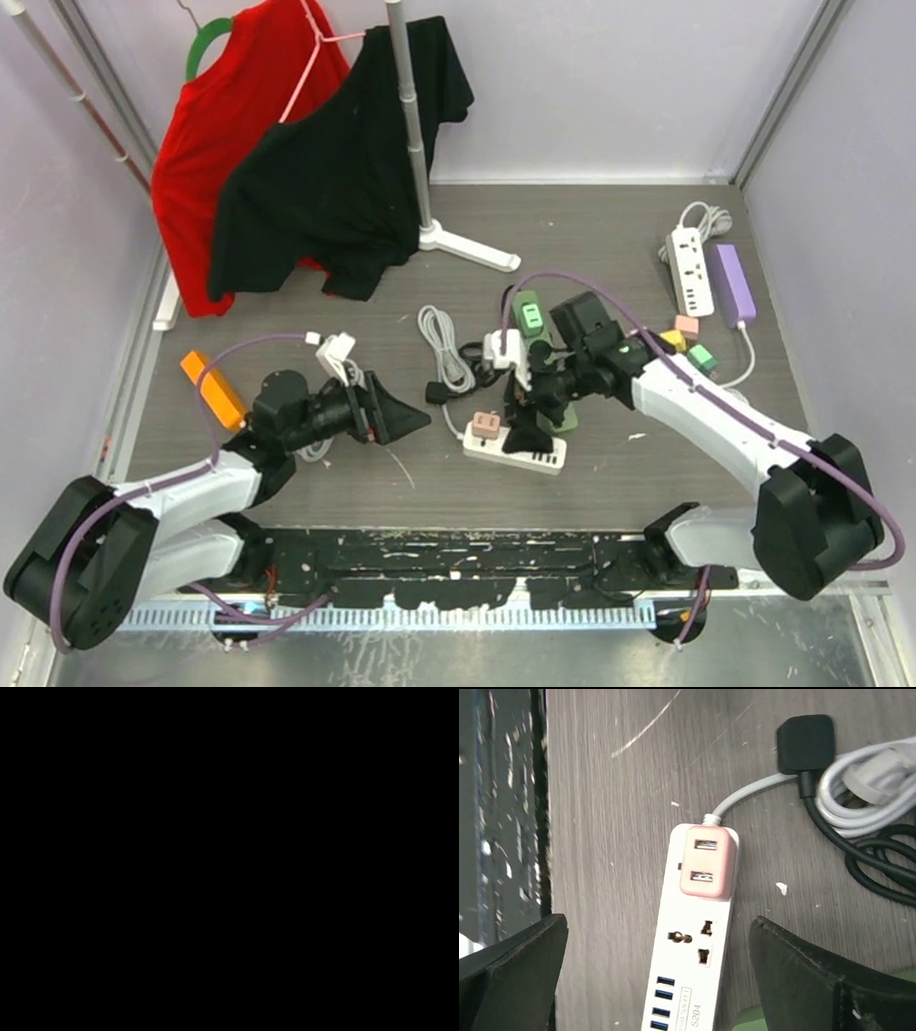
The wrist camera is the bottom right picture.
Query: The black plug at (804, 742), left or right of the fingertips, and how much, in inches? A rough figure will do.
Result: 4 right
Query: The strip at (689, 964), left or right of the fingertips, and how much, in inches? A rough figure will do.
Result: 1 right
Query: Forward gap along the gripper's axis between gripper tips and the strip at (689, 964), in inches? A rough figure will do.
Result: 1
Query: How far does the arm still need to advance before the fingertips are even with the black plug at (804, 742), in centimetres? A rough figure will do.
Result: 13
